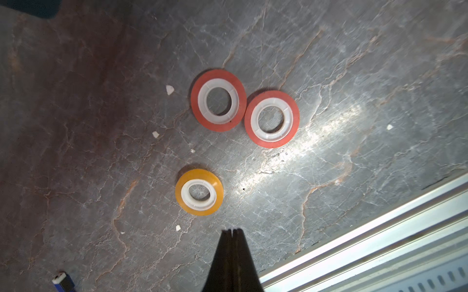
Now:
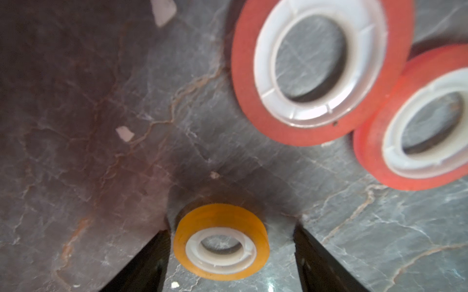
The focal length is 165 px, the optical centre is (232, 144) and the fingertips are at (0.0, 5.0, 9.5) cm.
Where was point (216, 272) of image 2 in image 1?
[199, 210]
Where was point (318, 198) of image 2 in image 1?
[241, 159]
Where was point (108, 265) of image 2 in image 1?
[142, 213]
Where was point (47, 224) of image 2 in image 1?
[116, 186]
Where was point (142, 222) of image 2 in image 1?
[161, 181]
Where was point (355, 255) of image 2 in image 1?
[272, 196]
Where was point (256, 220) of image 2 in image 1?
[214, 173]
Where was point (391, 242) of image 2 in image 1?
[288, 184]
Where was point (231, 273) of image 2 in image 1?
[206, 209]
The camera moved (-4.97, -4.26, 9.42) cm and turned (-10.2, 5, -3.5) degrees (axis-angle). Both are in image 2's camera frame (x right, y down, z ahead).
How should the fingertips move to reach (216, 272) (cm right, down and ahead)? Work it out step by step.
Match in image 1: (199, 210)
Lens distortion: small
Corrected for the turn = (199, 210) rotated by (10.2, -5, 3.5) degrees = (183, 176)
Shift in y = 176 - 272 = -96 px
Pixels from centre = 176 - 144 = 32 px
Depth = (focal length * move down - pixels from centre * move ahead) / shift = (165 * (-4.26) - 32 * 9.42) / (-96) = (-702.9 - 301.44) / (-96) = -1004.34 / (-96) = 10.5 cm
Right of the camera: about -1.0 cm
Down from the camera: about 7.7 cm
Offset = (right, down, depth) - fingertips = (-1.0, 7.7, 10.5) - (0.0, 5.0, 9.5) = (-1.0, 2.7, 1.0) cm
Would the fingertips close on that exact spot? no
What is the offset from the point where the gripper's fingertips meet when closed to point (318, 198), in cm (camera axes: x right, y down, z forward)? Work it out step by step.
Match in image 1: (241, 159)
Lens distortion: small
Corrected for the turn = (241, 159) rotated by (10.2, -5, 3.5) degrees = (227, 130)
Shift in x = 227 - 318 = -91 px
Pixels from centre = 227 - 232 = -5 px
Depth = (focal length * move right - pixels from centre * move ahead) / shift = (165 * (-4.97) - (-5) * 9.42) / (-91) = (-820.05 - (-47.1)) / (-91) = -772.95 / (-91) = 8.5 cm
Right of the camera: about 4.5 cm
Down from the camera: about 2.6 cm
Offset = (right, down, depth) - fingertips = (4.5, 2.6, 8.5) - (0.0, 5.0, 9.5) = (4.5, -2.4, -1.0) cm
Would the fingertips close on that exact spot? no
